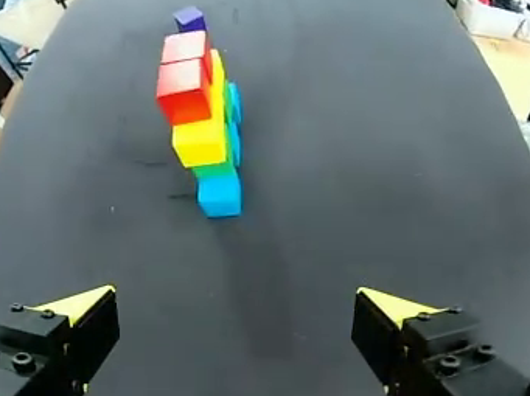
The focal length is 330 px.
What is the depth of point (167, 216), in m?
0.286
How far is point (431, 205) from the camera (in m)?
0.252
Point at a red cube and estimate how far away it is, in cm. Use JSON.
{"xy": [182, 84], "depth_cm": 19.5}
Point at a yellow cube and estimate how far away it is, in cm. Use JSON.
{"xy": [199, 143], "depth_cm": 21.1}
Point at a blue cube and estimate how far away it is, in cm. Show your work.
Pixel: (221, 196)
Endpoints: (197, 198), (241, 194)
Size in pixels = √((241 - 197)² + (198 - 194)²) = 44 px
Physical size ≈ 3.4 cm
Depth = focal length × physical size / size in pixels = 330 × 3.4 / 44 = 25.5 cm
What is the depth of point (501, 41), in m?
1.363
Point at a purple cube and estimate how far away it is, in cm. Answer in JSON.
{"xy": [190, 19], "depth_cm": 38.0}
